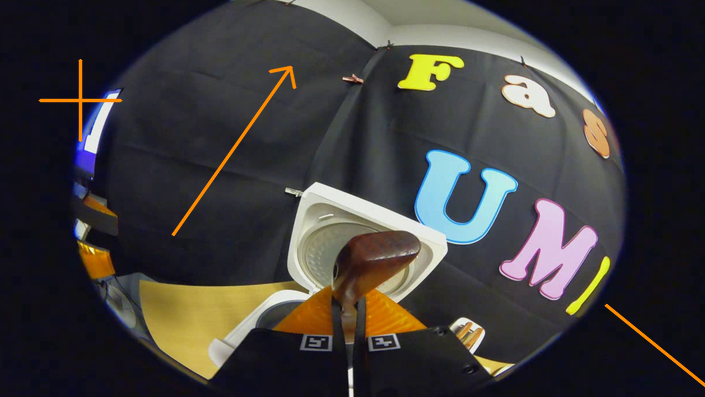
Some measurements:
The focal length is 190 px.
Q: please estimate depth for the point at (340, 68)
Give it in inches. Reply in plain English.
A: The camera is 26.1 inches from the point at (340, 68).
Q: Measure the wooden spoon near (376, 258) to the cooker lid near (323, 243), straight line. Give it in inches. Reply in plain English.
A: Estimated: 8.6 inches.
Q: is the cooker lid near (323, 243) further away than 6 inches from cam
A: yes
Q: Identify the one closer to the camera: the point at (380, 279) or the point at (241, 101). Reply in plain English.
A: The point at (380, 279), it seems.
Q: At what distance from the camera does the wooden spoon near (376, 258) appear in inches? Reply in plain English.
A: 2.7 inches or so.
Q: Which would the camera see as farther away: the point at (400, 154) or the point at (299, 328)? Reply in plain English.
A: Probably the point at (400, 154).
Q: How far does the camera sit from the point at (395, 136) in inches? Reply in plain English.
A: The depth is 24.0 inches.
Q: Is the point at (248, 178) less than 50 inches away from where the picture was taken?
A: yes
